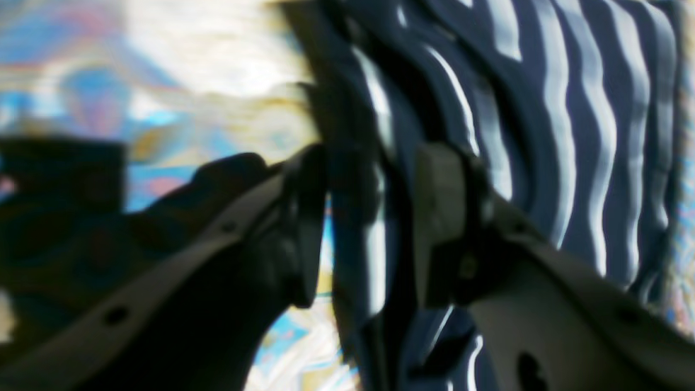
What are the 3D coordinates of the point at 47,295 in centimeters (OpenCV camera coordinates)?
(-9.8, 3.3, 13.6)

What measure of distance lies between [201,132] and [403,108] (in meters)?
0.078

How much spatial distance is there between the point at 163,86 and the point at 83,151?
0.108 ft

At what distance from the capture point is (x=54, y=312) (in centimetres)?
13.7

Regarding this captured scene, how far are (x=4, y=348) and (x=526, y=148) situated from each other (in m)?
0.219

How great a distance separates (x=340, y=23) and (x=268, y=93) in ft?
0.136

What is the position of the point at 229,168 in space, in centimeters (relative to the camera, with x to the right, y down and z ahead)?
(-4.5, -1.0, 15.5)

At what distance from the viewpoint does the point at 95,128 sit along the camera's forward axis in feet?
0.441

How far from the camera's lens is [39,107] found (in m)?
0.127

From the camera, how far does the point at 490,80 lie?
0.175 m

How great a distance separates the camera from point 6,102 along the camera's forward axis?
124 millimetres

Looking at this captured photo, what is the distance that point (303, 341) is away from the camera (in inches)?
7.10

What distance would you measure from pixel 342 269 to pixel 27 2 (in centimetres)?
13.5

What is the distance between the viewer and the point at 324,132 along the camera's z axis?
154 millimetres

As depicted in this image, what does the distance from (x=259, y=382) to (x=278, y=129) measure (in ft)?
0.363

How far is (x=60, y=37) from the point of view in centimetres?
12.6

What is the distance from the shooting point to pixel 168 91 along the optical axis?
0.142 metres

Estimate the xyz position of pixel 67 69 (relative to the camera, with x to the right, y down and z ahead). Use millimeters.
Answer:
(-87, -40, 129)
